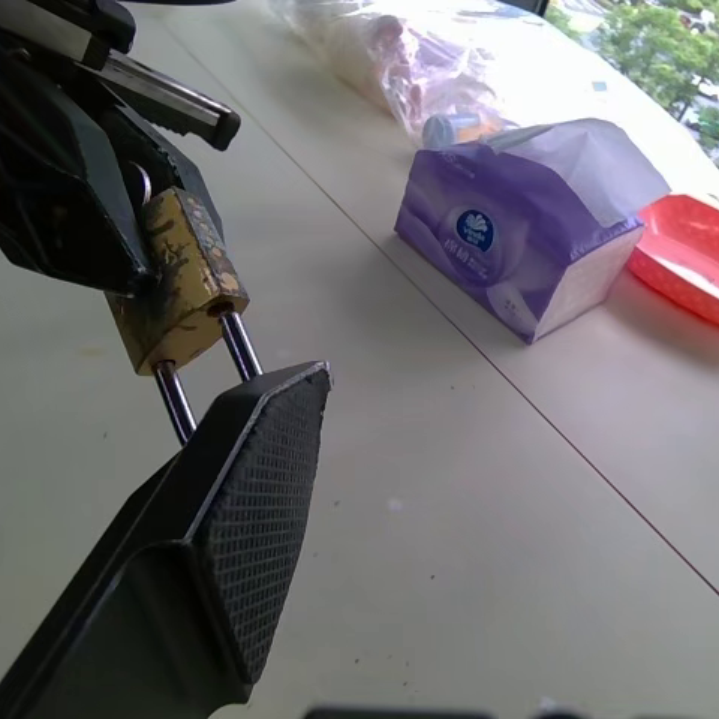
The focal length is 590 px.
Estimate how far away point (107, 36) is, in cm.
13.9
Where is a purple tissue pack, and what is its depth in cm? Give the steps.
Location: (519, 225)
Edges: (459, 286), (598, 119)
Size in the image = √((598 - 459)² + (286 - 119)²) = 217 px
True size ≈ 12.7 cm
Distance from the camera = focal length × true size / size in the image = 590 × 12.7 / 217 = 34.5 cm
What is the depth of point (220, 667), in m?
0.065
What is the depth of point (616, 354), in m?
0.373
